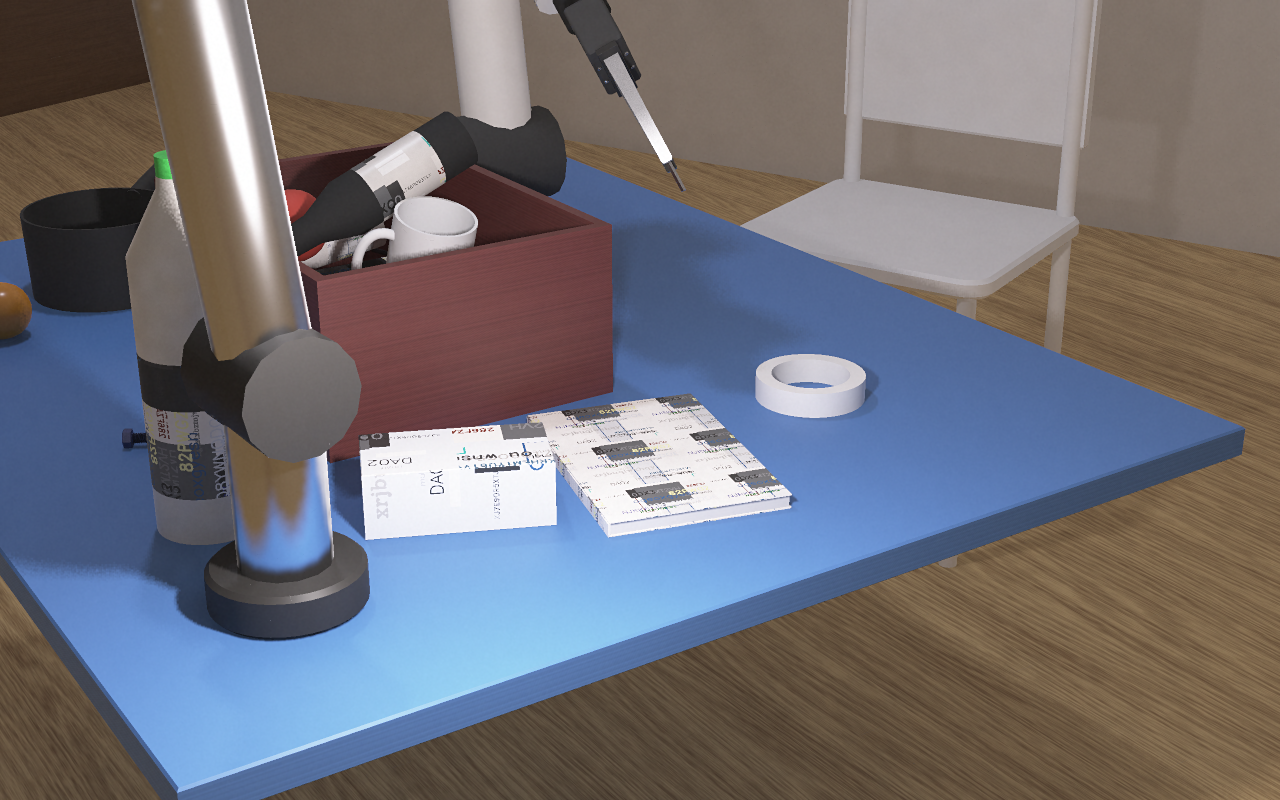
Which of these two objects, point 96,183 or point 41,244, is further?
point 96,183

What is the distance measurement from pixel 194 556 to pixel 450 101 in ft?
13.387

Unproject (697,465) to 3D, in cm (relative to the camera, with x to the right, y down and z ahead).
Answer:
(5.0, 5.7, 153.5)

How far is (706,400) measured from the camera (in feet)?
5.594

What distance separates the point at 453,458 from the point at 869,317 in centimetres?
64.4

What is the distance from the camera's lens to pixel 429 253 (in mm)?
1683

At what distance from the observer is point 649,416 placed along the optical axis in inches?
64.39

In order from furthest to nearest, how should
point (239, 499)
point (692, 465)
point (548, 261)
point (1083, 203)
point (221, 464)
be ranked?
point (1083, 203) > point (548, 261) > point (692, 465) > point (221, 464) > point (239, 499)

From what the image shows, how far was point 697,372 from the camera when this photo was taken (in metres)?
1.773

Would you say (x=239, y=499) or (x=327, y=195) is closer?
(x=239, y=499)

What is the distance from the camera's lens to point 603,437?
5.219 ft

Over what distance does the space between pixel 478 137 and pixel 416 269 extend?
42.5 cm

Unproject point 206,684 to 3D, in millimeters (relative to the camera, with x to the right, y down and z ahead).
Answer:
(-301, 198, 1228)

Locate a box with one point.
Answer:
(457, 480)

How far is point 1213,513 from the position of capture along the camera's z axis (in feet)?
9.399

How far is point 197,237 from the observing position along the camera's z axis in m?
1.189

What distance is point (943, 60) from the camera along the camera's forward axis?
2.852 meters

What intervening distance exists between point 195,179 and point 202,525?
35.7cm
